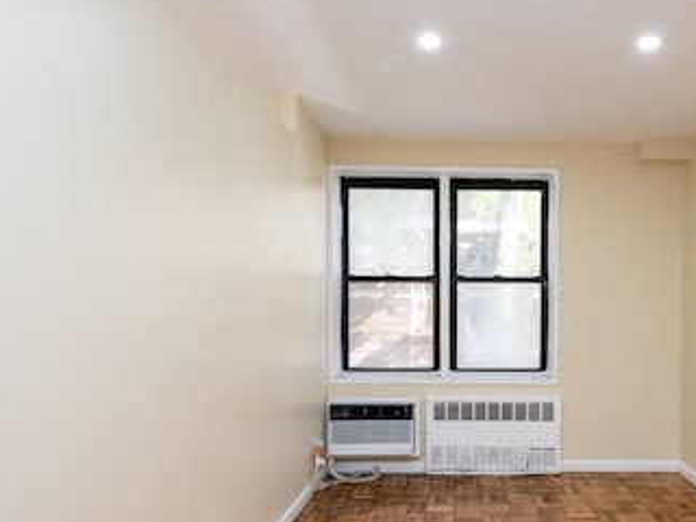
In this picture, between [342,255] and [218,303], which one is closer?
[218,303]

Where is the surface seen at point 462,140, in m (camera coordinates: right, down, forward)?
(0.85, -0.86, 4.39)

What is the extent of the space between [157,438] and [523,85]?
2.46 m

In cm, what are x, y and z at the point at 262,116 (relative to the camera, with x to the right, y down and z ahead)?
(-38, -69, 320)

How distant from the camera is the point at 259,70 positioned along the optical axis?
3.14 meters

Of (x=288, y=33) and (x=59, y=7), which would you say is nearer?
(x=59, y=7)

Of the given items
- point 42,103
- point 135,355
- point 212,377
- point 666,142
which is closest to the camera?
point 42,103

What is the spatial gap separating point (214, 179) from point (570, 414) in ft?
9.89

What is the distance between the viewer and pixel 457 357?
4.50 meters

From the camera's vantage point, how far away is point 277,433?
3310 millimetres

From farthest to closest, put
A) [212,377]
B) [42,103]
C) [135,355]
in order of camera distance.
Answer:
[212,377]
[135,355]
[42,103]

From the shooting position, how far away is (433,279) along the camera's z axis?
455 centimetres

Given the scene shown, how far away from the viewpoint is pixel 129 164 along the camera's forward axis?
199 centimetres

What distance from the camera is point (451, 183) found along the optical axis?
179 inches

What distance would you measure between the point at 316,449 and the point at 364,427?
37 centimetres

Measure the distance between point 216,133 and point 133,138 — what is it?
637 millimetres

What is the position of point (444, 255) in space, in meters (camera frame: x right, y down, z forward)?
(0.75, -0.03, 4.53)

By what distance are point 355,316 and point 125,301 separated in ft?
9.28

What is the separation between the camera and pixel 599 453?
13.4 ft

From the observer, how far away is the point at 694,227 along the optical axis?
3896 millimetres

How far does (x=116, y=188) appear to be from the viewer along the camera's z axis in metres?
1.92

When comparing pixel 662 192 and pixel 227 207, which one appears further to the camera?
pixel 662 192

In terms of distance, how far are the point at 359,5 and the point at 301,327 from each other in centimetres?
192
